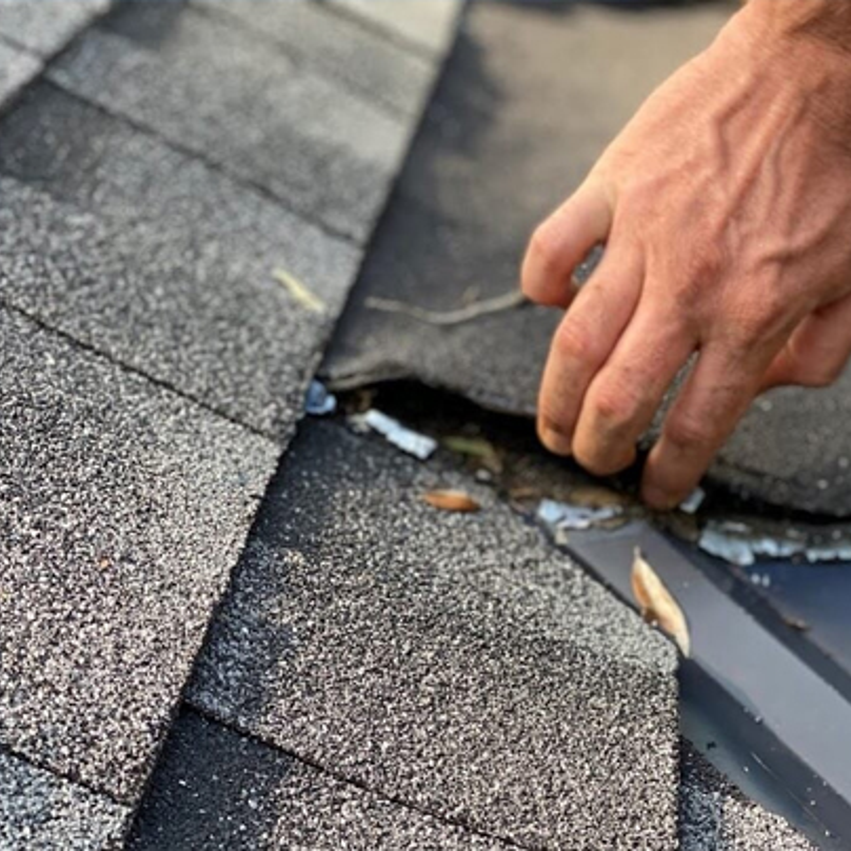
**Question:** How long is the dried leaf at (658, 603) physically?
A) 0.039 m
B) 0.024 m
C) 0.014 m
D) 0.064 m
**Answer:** A

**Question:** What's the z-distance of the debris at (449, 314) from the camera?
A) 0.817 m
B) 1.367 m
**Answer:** A

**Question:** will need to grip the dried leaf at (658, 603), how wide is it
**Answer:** 0.012 m

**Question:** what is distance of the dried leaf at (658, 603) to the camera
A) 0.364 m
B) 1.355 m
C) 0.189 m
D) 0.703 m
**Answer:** D

